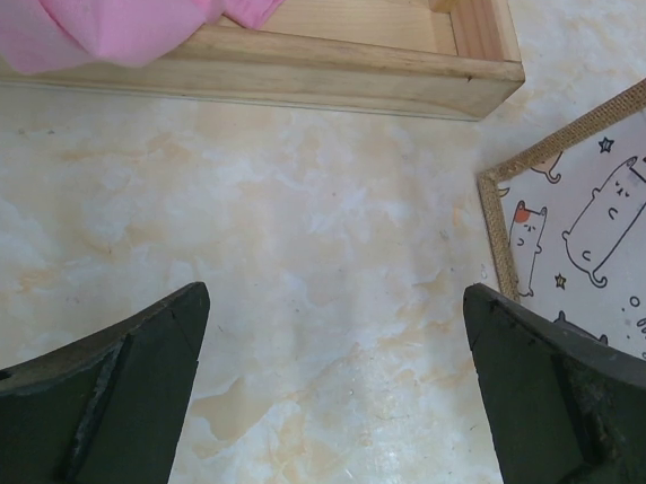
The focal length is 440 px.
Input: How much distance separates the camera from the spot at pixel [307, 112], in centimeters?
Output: 30.4
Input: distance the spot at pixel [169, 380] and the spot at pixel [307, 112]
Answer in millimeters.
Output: 226
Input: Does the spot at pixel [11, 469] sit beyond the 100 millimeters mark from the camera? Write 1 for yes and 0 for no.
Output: 0
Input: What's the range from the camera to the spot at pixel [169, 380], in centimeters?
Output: 11.9
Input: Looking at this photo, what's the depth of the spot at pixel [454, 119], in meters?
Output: 0.336
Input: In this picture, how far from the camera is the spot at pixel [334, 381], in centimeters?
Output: 25.9
